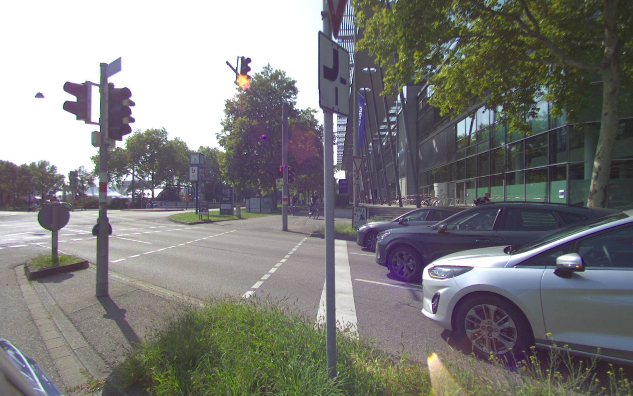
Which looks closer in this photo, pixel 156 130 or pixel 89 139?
pixel 89 139

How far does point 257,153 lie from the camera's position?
1532 inches

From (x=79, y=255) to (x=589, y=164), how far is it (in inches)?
890

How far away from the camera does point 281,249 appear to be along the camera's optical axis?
37.5ft

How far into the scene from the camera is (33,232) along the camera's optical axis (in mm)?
15345

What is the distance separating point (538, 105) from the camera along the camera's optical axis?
1375 cm

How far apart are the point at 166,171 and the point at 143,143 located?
8987mm

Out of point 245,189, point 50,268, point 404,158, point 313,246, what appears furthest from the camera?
point 404,158

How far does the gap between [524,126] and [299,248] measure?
1144cm

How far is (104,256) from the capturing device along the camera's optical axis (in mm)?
9343

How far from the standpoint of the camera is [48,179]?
6811 cm

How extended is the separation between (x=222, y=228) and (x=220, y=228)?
21cm

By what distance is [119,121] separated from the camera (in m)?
5.24

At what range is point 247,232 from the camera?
718 inches

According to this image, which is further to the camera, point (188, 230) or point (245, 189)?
point (245, 189)

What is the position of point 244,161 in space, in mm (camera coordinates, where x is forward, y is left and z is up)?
(39141, 8180, 4059)

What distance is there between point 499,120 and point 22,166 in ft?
256

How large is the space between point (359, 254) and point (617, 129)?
8.19m

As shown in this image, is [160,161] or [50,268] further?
[160,161]

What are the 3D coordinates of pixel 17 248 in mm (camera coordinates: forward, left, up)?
(10612, 9338, -1525)

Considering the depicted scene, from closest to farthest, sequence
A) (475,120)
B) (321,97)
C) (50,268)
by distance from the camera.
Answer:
(321,97)
(50,268)
(475,120)

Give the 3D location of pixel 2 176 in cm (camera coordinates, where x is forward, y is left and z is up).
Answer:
(6273, 5820, 377)

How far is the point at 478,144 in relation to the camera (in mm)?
30311
